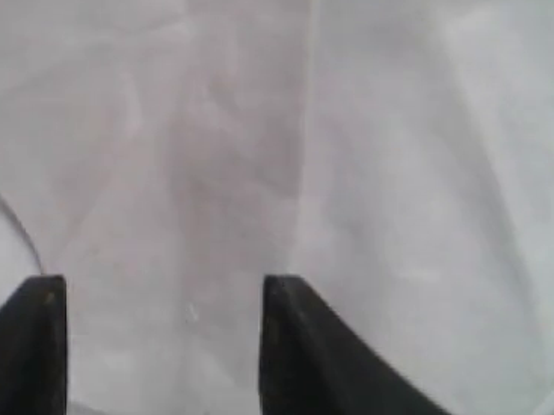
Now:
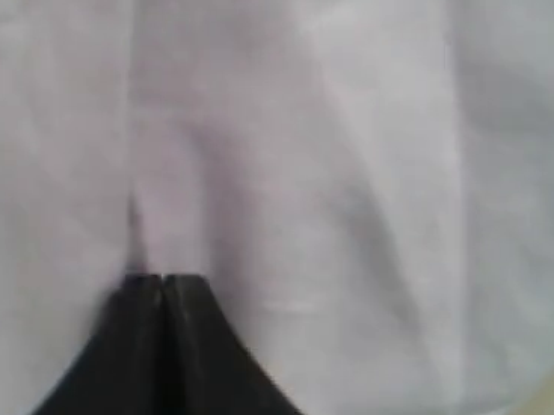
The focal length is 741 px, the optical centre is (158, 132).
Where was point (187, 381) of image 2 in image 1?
on the gripper
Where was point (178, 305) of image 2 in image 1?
on the gripper
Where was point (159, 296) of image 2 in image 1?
on the gripper
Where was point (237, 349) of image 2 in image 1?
on the gripper
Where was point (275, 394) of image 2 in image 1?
on the gripper
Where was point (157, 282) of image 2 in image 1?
on the gripper
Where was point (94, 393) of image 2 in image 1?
on the gripper
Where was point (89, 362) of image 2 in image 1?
on the gripper
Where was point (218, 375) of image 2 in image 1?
on the gripper
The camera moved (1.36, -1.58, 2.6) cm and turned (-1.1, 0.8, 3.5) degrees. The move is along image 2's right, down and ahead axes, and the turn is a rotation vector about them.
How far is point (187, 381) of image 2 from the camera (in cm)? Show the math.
Match in image 1: it moves with the camera, so can't triangulate
Estimated depth: about 8.5 cm
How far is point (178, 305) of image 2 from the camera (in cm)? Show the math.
Match in image 1: it moves with the camera, so can't triangulate
Estimated depth: about 10.3 cm
